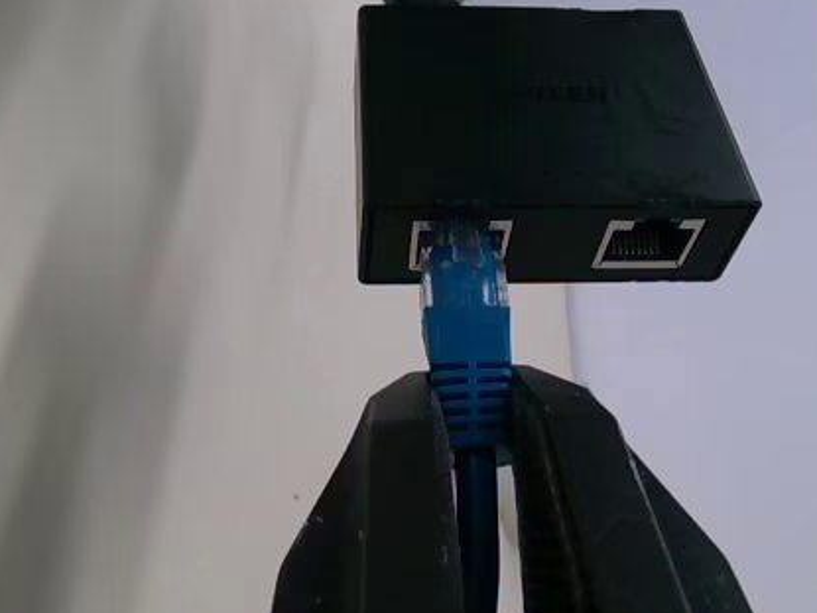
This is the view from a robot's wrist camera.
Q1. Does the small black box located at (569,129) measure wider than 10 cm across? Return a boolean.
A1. False

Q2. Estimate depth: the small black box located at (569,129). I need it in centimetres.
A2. 11.4 cm

